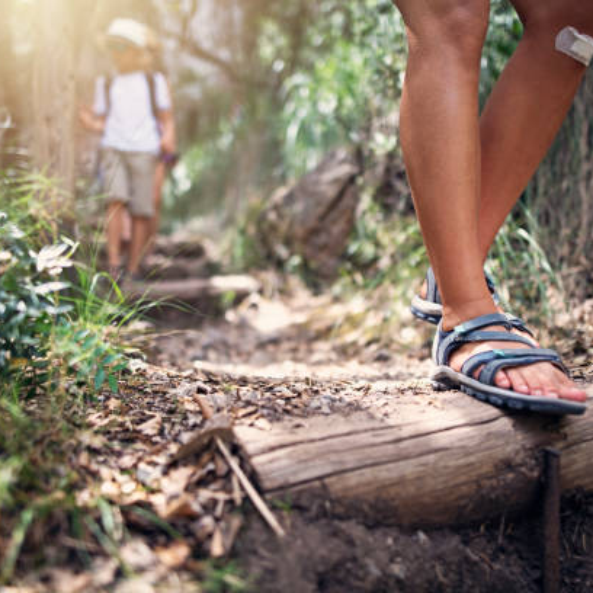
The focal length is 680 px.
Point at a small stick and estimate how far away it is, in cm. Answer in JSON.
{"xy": [241, 474], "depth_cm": 87.0}
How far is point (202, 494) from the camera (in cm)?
85.5
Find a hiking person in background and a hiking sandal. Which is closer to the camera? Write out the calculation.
Hiking person in background: pixel (131, 141), depth ~ 295.7 cm
Hiking sandal: pixel (496, 365), depth ~ 103.6 cm
Comparison: 103.6 < 295.7
Closer: hiking sandal
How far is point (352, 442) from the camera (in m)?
0.917
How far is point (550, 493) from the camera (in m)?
0.956
